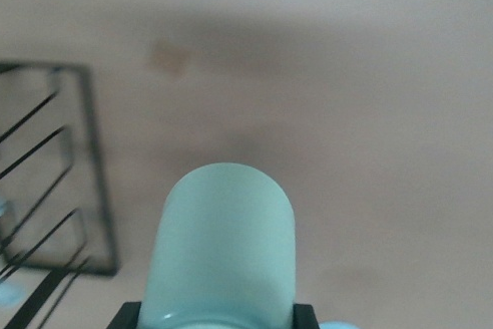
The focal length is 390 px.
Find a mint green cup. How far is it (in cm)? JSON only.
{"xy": [215, 317], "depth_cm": 11.9}
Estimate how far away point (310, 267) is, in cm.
40.1
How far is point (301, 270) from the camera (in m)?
0.405
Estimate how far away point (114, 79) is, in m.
0.326
